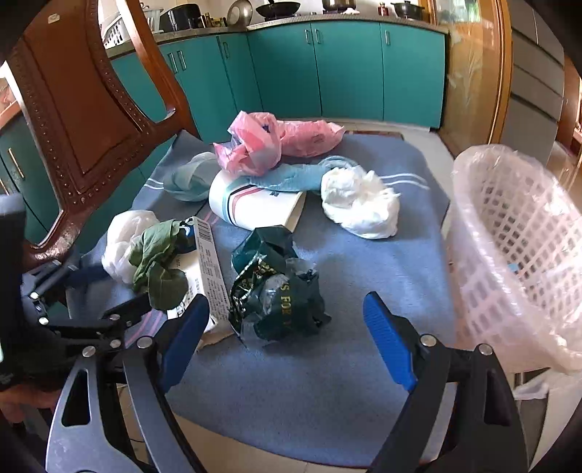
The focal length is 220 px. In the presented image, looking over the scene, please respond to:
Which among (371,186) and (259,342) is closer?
(259,342)

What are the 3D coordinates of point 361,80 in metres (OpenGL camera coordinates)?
(0.457, 0.966, -1.095)

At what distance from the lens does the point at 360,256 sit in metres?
0.173

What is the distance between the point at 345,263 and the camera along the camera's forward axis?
0.566ft

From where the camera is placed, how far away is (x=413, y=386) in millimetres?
52

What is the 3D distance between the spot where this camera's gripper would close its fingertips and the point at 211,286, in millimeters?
67

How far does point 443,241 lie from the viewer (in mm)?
162

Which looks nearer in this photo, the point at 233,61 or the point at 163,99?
the point at 163,99

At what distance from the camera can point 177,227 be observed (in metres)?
0.168

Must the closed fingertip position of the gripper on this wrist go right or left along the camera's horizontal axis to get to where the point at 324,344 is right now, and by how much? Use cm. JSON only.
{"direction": "right", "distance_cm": 2.3}

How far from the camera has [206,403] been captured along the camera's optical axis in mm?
111

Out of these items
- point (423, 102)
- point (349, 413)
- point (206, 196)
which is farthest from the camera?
point (423, 102)

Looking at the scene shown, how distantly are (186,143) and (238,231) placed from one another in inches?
10.34

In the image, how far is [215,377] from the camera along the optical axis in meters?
0.126

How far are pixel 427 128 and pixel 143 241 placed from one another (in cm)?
166.9

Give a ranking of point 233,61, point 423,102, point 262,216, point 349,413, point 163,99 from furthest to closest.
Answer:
1. point 423,102
2. point 233,61
3. point 163,99
4. point 262,216
5. point 349,413

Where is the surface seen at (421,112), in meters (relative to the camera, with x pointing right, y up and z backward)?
(0.878, 0.815, -1.119)

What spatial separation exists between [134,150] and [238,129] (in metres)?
0.210

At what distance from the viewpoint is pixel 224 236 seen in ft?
0.726

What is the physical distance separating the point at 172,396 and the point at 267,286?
0.113 m

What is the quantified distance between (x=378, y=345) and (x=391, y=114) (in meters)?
1.550

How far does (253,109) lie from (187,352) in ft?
4.954

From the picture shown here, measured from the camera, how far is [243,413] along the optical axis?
106 mm

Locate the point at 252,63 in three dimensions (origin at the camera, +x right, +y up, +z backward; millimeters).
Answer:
(-231, 1138, -1145)

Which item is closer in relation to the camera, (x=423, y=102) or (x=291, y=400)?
(x=291, y=400)

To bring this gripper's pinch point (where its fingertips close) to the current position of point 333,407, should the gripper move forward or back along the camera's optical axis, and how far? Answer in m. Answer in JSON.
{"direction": "back", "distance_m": 0.027}

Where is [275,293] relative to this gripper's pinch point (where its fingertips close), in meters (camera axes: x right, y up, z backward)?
(-0.008, 0.007, 0.017)
